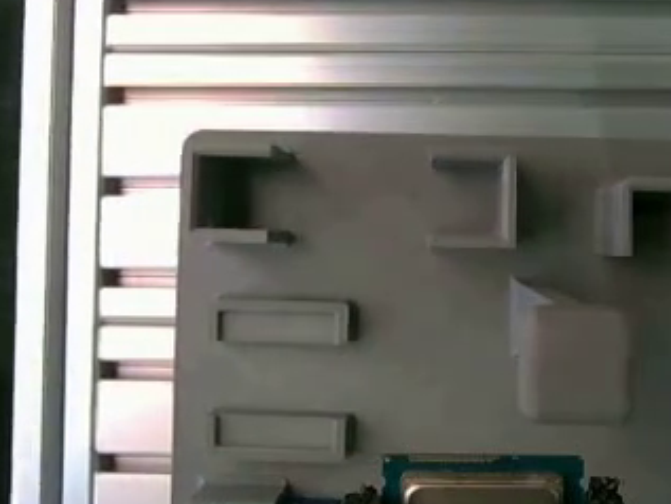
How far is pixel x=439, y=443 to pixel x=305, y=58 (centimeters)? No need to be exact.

Around 17 cm, point to point.

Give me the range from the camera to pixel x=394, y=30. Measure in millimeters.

360 mm.

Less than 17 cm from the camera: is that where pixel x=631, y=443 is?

No.

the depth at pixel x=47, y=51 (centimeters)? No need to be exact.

Somewhere near 38 cm.

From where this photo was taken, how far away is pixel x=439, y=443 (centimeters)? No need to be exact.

It's roughly 35 cm from the lens.

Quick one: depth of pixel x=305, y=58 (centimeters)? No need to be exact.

37 cm.

